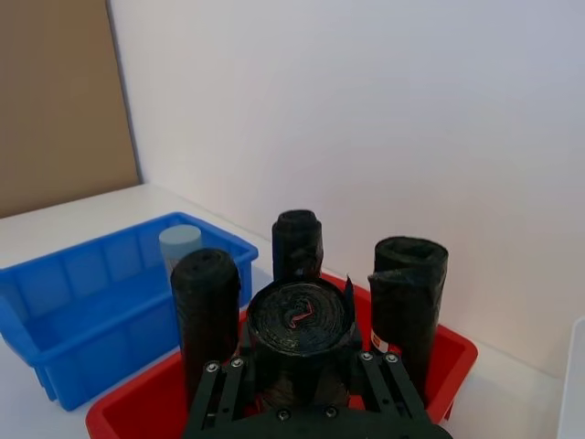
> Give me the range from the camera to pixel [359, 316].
37 cm.
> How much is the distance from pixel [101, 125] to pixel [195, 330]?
70 cm.
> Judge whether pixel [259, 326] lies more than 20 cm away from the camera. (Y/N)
N.
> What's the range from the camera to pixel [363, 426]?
11 cm.
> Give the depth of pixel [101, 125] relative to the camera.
76 cm.
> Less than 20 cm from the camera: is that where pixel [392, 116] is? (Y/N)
N.
